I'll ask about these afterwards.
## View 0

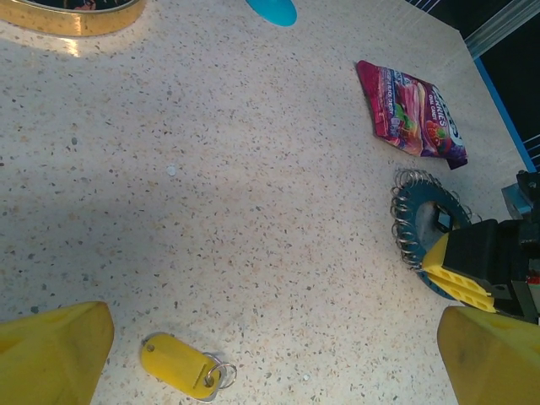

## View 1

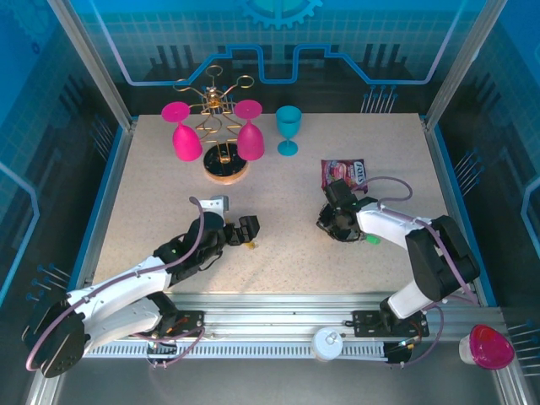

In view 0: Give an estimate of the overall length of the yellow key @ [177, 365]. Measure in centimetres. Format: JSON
{"answer_cm": 5.7}
